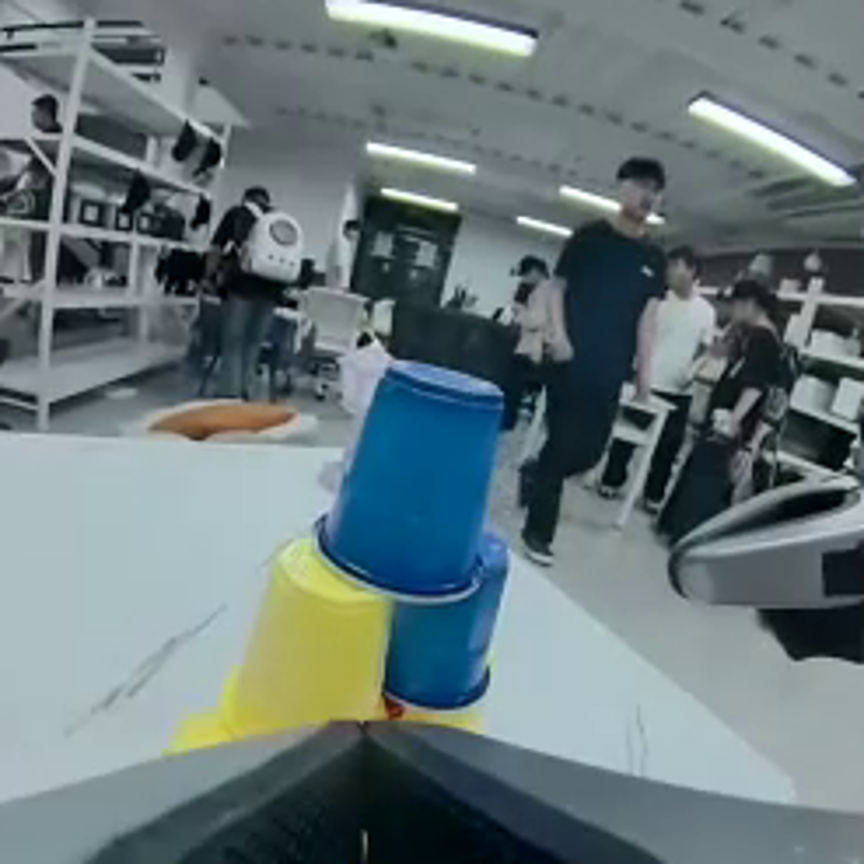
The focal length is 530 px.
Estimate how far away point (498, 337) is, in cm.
190.5
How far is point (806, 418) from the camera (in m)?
3.44
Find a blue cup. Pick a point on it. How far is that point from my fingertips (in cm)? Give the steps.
Where the fingertips would meet: at (393, 707), depth ≈ 11.0 cm
Blue cup: at (407, 515), depth ≈ 18.5 cm
Ahead = object depth − fingertip depth = 18.5 − 11.0 = 7.5 cm
Right of the fingertips ≈ 1.0 cm
Down from the fingertips ≈ -3.5 cm
Distance = √(ahead² + right² + down²) = √(7.5² + 1.0² + (-3.5)²) = 8.3 cm
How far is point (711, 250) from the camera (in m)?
5.35
